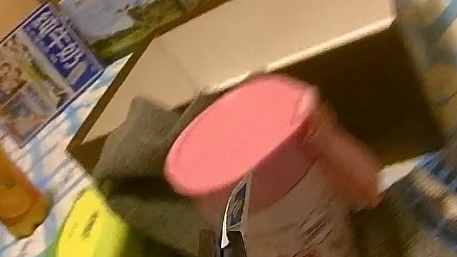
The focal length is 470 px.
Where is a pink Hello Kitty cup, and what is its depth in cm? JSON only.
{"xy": [269, 127], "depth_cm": 24.9}
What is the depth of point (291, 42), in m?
0.58
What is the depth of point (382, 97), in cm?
31.8
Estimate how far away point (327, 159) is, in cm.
25.0
